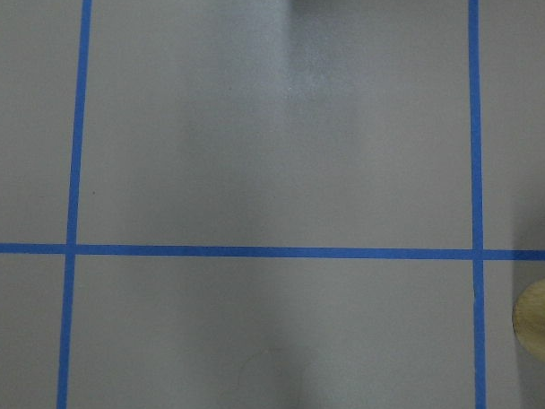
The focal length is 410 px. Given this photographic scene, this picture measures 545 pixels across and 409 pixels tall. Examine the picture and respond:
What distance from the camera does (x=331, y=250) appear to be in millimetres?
402

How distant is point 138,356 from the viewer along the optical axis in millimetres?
405

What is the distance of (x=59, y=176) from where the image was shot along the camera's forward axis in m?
0.42

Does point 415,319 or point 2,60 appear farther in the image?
point 2,60

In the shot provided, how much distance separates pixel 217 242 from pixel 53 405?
225 millimetres

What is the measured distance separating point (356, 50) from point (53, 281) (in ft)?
1.25

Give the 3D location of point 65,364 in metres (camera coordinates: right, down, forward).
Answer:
(-0.202, 0.157, 0.408)

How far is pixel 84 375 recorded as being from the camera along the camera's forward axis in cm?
40.6

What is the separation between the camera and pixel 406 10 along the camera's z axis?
1.359 ft

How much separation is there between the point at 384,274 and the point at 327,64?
21.5 cm

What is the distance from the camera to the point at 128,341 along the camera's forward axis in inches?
16.01

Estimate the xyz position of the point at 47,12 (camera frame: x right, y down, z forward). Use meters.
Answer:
(-0.237, -0.202, 0.435)

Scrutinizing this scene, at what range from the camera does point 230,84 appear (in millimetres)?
419

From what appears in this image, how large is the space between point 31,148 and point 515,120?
0.48 meters

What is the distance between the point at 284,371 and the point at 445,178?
242 mm

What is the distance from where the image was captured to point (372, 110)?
409mm

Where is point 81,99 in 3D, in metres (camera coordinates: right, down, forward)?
(-0.196, -0.108, 0.426)

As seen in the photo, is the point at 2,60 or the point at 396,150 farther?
the point at 2,60

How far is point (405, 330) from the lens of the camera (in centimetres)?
39.3

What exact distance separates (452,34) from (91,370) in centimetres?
48.6

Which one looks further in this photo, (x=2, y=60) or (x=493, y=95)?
(x=2, y=60)
